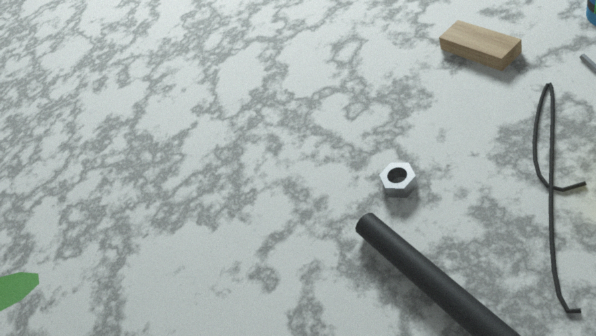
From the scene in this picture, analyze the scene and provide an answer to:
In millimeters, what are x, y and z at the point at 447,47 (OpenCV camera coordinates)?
(182, -147, 614)

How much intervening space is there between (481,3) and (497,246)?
35.9 centimetres

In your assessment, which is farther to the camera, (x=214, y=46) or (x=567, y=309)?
(x=214, y=46)

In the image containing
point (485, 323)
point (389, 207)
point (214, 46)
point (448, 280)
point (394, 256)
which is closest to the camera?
point (485, 323)

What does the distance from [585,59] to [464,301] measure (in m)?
0.311

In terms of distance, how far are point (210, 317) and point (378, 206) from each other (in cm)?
20.0

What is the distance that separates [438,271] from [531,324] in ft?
0.260

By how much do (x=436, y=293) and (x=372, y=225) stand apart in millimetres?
87

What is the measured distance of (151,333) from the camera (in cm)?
51.0

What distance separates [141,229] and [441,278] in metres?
0.361

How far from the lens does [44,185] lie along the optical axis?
72.9 cm

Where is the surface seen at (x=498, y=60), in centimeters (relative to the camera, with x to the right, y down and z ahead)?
(22.4, -12.0, 56.3)

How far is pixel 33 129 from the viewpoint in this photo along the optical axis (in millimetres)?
836

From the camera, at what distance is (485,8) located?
64.7 centimetres

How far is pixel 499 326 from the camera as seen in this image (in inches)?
14.97

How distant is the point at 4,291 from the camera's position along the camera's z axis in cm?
35.9

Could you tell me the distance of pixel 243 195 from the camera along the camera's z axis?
23.07 inches

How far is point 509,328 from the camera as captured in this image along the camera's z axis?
1.248 feet

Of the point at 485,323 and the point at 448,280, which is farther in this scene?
the point at 448,280

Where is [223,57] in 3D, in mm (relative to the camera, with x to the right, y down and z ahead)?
(-115, -171, 781)

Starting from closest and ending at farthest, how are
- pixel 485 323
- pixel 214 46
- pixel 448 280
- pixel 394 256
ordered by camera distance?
pixel 485 323, pixel 448 280, pixel 394 256, pixel 214 46

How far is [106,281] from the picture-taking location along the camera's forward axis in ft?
1.884
